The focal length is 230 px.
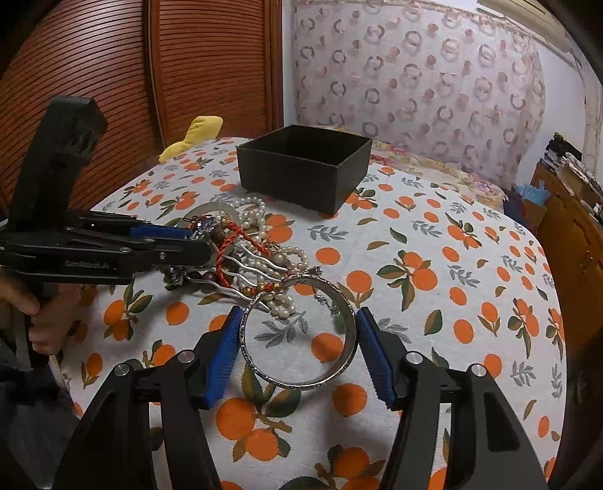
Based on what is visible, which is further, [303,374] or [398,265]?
[398,265]

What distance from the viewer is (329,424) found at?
0.348 ft

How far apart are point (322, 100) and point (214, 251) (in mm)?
2246

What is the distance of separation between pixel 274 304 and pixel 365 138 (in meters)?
0.248

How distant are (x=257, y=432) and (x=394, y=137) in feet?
7.227

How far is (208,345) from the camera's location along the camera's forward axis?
8.5cm

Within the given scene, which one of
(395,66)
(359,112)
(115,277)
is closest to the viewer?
(115,277)

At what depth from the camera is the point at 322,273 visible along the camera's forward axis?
0.188 meters

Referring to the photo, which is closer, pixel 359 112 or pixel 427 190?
pixel 427 190

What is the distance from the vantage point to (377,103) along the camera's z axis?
1637mm

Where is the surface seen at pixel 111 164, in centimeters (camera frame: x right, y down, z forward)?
(-68.6, -32.7, 58.5)

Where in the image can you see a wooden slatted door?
(151,75)

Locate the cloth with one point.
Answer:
[433,264]

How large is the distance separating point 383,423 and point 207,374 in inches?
4.12

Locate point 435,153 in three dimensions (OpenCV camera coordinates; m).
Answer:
(1.193, -0.884, 1.655)

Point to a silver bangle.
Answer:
[302,336]

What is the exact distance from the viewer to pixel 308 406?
0.376 ft

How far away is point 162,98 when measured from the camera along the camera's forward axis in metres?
0.612

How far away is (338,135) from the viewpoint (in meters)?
0.295

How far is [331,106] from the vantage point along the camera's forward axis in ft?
6.091
